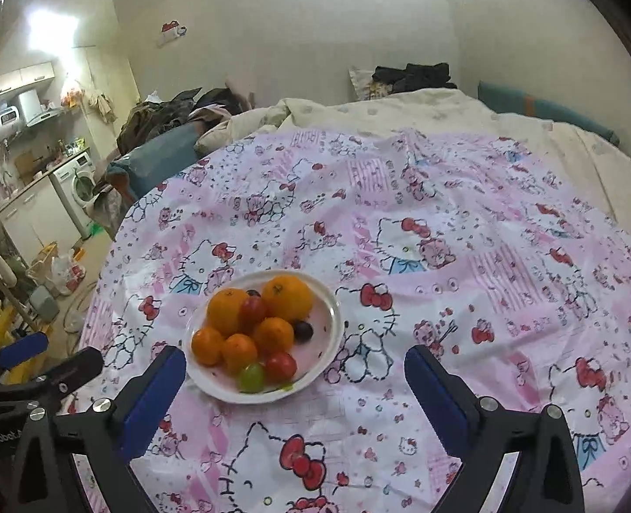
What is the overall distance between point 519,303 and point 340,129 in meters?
0.747

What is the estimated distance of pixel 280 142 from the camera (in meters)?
0.757

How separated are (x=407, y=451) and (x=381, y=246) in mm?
296

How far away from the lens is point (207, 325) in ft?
1.064

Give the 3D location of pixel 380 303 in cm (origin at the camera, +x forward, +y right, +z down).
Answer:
(32.3, 8.0, 5.6)

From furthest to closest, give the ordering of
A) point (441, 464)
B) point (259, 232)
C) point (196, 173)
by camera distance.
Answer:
point (196, 173) → point (259, 232) → point (441, 464)

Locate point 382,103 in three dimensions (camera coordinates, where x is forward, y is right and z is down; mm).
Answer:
(1141, 337, -749)

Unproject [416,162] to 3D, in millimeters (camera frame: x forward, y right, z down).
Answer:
(576, 238, -222)

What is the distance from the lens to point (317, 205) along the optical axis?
49.5cm

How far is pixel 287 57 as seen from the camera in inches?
48.86

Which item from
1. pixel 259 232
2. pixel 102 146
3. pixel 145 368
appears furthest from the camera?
pixel 102 146

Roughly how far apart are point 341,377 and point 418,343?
0.089 m

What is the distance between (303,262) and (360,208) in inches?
6.32

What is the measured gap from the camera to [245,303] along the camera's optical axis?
0.978 ft

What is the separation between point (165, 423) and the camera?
222mm

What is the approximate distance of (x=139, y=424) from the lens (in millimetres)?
59

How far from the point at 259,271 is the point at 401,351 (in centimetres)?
21.9

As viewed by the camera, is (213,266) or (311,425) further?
(213,266)

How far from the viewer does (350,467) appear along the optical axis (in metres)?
0.177

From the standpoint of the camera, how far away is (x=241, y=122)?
885 millimetres

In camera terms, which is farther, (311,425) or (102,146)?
(102,146)

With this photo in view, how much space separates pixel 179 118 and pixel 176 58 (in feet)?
2.907

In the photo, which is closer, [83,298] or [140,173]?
[140,173]
